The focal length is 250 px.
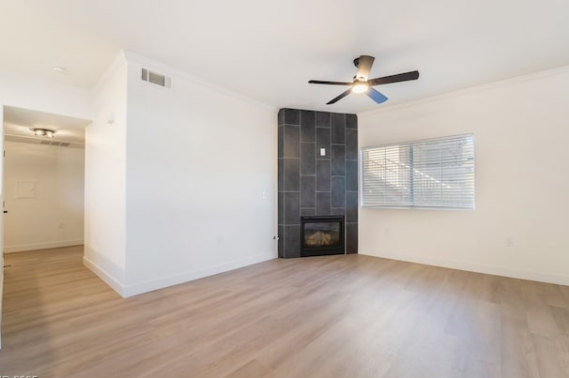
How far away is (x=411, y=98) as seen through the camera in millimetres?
4243

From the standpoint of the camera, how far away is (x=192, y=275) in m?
3.47

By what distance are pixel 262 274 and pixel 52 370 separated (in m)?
2.39

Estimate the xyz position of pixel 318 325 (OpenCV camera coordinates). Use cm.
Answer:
(31, 125, 226)

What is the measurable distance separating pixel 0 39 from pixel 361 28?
3.80 m

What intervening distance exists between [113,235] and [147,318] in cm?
138

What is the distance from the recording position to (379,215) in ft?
15.8

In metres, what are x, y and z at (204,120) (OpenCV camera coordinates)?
(-1.18, -1.01, 3.69)

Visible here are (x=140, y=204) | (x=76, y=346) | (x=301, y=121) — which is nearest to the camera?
(x=76, y=346)

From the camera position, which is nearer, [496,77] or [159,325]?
[159,325]

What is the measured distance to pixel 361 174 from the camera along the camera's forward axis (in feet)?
16.5

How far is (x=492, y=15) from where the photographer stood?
7.51ft

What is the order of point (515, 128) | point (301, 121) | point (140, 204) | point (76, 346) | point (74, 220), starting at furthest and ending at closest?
point (74, 220) → point (301, 121) → point (515, 128) → point (140, 204) → point (76, 346)

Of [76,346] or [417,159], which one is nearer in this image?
[76,346]

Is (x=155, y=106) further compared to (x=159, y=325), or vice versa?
(x=155, y=106)

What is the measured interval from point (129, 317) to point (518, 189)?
202 inches

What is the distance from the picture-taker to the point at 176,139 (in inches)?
133

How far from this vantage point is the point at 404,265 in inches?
164

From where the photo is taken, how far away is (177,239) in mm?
3358

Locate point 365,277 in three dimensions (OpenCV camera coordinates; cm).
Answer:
(118, 128, 357)

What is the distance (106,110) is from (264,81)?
225 centimetres

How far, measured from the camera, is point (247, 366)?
1.72m

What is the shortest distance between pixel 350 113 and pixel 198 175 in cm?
327
